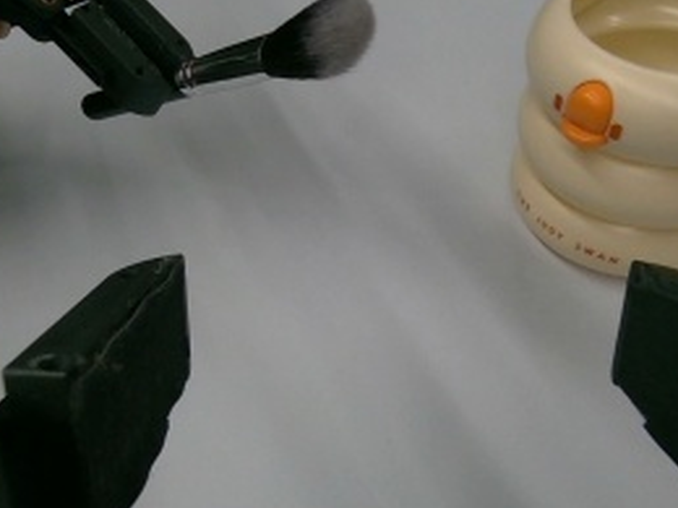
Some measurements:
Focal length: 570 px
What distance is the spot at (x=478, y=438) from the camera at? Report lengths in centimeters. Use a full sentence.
In this image, the depth of the spot at (x=478, y=438) is roughly 21.4 centimeters.

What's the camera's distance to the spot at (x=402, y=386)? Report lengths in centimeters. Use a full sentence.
The spot at (x=402, y=386) has a depth from the camera of 23.1 centimeters.

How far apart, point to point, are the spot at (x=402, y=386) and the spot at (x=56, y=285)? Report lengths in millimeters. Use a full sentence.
The spot at (x=56, y=285) lies at a distance from the spot at (x=402, y=386) of about 186 millimeters.

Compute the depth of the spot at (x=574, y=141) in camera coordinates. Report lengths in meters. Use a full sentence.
The distance from the camera to the spot at (x=574, y=141) is 0.191 meters.

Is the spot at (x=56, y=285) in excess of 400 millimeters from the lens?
no

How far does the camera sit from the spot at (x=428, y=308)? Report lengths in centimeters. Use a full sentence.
The estimated depth of the spot at (x=428, y=308) from the camera is 25.0 centimeters.

